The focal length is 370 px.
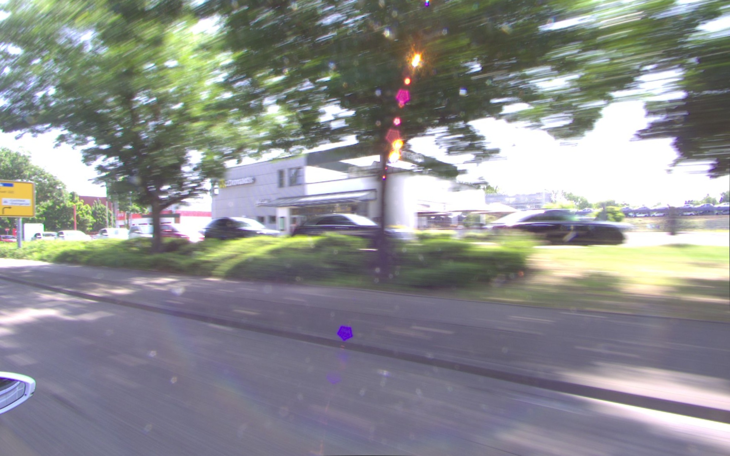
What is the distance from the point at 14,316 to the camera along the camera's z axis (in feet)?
24.0

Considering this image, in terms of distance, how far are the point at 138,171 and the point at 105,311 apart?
31.5 feet

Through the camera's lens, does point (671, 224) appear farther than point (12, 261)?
No

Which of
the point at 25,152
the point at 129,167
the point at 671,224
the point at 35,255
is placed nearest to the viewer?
the point at 671,224

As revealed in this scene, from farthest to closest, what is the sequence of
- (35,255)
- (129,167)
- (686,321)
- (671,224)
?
(35,255) → (129,167) → (671,224) → (686,321)

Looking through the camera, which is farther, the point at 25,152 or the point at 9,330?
the point at 25,152

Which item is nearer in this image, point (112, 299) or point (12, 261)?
point (112, 299)

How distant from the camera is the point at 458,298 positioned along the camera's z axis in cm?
756

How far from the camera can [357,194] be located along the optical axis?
1211 inches

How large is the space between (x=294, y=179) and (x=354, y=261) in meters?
26.1

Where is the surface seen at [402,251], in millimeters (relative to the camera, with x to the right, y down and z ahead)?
(1161, 504, 11573)

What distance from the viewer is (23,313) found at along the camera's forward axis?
24.9 feet

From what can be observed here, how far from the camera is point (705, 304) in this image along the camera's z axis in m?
6.36

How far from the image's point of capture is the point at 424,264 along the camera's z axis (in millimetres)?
10500

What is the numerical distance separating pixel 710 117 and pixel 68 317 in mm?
11098

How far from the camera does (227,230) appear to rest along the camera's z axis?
17827 millimetres

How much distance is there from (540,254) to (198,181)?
1522cm

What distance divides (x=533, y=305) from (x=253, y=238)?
10.5m

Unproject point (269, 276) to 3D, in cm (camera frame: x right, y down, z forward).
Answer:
(-273, 112, 1058)

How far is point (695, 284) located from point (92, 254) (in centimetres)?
2209

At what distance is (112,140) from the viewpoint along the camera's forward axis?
44.7 ft

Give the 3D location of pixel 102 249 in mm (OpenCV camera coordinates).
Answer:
(-12654, 681, 17962)

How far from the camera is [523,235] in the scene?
11585 millimetres
